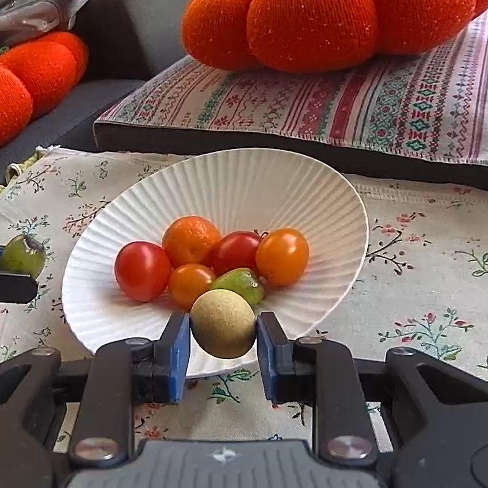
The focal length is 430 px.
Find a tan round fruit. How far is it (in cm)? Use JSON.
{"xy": [220, 314], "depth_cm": 14.1}
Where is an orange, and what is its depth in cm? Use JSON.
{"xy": [189, 239], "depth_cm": 29.4}
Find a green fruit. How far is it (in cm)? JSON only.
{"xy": [22, 254], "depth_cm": 23.3}
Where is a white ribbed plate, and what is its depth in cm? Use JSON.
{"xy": [243, 189], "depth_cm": 34.7}
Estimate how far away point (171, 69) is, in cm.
57.1
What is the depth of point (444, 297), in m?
0.246
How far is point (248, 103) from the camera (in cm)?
42.1
